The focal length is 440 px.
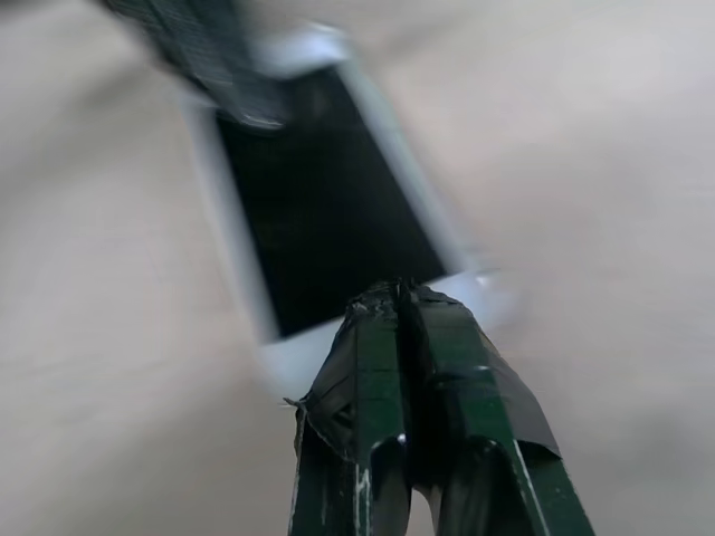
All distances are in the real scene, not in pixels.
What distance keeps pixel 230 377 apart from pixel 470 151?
0.095 m

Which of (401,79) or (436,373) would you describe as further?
(401,79)

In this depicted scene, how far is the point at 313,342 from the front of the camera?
0.371 ft

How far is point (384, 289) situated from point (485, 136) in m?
0.073

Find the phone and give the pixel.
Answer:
[318,200]

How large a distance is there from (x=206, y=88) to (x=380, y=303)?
0.245 feet

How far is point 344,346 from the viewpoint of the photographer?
0.070 meters

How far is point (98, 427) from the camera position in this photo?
116 millimetres

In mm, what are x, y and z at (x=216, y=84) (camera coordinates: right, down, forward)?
(-35, -47, 112)

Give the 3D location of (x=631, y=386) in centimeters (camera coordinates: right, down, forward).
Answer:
(6.5, 2.8, 10.2)

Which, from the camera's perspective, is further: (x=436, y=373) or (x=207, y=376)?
(x=207, y=376)

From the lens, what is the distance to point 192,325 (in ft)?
0.404

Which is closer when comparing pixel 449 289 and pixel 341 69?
pixel 449 289

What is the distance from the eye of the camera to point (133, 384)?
0.394 ft

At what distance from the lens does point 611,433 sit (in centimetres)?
9.8

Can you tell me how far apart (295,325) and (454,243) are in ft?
0.159

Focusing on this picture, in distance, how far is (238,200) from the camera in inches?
5.20

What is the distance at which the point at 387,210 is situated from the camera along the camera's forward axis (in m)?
0.127
